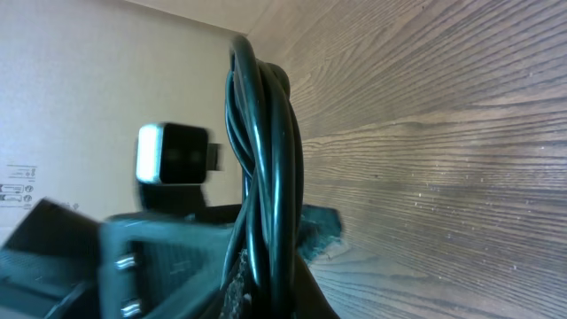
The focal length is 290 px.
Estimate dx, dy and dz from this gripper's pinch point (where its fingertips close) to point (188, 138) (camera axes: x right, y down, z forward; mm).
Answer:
(-64, -48, 104)

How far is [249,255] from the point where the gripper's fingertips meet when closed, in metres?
0.025

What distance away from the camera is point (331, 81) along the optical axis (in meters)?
0.459

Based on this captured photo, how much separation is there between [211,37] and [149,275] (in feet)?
3.029

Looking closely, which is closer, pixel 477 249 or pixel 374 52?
pixel 477 249

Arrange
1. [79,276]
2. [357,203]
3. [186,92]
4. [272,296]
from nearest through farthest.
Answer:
[272,296], [79,276], [357,203], [186,92]

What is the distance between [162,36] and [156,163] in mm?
835

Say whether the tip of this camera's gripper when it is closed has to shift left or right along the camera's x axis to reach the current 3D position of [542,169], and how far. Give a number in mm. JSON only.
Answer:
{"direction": "right", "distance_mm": 189}

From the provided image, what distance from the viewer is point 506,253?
0.223 m

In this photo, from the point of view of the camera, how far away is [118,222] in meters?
0.146

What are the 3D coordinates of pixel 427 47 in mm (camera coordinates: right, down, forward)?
(153, -116, 299)

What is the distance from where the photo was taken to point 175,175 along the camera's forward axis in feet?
0.628

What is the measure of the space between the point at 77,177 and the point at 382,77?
2.596 feet

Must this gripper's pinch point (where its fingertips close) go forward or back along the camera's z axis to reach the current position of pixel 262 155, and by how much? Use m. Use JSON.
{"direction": "back", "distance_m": 0.021}

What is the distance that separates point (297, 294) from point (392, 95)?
323 mm

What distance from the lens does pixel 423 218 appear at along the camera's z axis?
29.3 cm

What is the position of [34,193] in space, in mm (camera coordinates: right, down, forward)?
(-623, 91, 721)

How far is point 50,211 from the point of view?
0.194 metres

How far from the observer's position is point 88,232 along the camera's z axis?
0.203 metres

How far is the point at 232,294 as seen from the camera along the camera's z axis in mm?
64

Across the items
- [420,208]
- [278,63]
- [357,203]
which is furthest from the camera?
[278,63]

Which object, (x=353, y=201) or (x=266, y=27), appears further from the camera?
(x=266, y=27)

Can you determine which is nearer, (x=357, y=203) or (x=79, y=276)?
(x=79, y=276)

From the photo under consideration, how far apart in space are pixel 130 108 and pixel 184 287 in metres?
0.828

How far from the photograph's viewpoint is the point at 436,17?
291 millimetres

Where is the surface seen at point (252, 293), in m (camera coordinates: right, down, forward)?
(-0.006, 0.031, 0.064)

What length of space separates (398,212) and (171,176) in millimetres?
249
